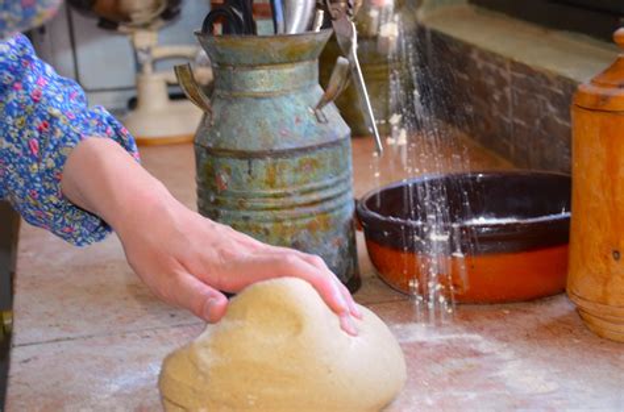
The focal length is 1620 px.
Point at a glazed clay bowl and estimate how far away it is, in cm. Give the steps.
Pixel: (473, 232)
Endpoints: (362, 227), (568, 237)
Size in the image = √((568 − 362)² + (237 − 227)²) = 206 px
Actual size ≈ 18.7 cm
Distance from the camera = focal length × actual size / size in the image = 1620 × 18.7 / 206 = 147.1 cm
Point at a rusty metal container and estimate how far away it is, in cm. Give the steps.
Pixel: (274, 146)
Endpoints: (232, 36), (350, 288)
Size in the image = √((350 − 232)² + (288 − 36)²) = 278 px
Actual size ≈ 25.4 cm
Distance from the camera = focal length × actual size / size in the image = 1620 × 25.4 / 278 = 148.0 cm
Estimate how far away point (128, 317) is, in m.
1.53
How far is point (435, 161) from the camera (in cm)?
191.2
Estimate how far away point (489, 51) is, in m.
1.99
